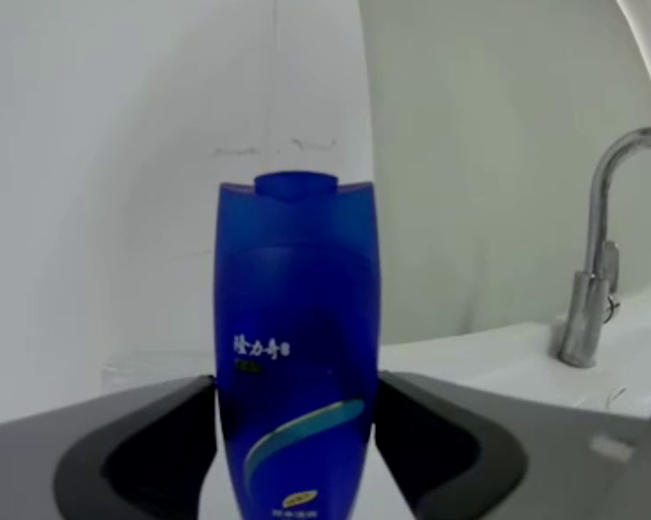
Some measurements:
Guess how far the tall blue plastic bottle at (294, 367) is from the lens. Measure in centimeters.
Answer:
7 centimeters.
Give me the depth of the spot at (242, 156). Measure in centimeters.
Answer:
22 centimeters.
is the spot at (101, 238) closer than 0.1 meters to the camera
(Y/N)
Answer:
N.
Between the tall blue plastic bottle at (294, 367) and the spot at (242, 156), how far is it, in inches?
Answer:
8 inches.
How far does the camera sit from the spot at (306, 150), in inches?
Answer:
9 inches.
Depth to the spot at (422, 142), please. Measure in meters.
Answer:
0.41 meters.
